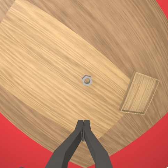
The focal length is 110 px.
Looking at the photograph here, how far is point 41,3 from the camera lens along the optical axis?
0.288 m

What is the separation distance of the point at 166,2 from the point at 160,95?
125.0 cm

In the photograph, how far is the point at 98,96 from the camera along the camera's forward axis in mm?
410

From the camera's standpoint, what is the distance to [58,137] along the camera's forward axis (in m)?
0.468

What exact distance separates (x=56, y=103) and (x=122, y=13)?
41.6 cm

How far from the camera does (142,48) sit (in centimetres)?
35.9

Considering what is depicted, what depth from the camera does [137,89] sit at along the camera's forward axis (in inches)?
16.10

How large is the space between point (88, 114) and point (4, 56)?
0.410 metres

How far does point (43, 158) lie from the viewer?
1417 mm

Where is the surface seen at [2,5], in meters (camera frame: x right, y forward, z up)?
(-0.325, 0.267, 0.306)

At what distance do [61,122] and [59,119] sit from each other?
0.045 ft

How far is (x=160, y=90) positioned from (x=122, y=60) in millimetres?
251

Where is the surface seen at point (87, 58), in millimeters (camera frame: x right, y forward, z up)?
(11, 363, 85)

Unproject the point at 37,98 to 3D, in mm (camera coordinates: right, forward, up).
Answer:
(-184, 397, -55)

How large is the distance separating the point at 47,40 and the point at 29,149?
1.701 meters

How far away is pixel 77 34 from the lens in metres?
0.334

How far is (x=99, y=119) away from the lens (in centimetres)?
44.5

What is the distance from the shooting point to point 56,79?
37.9 centimetres
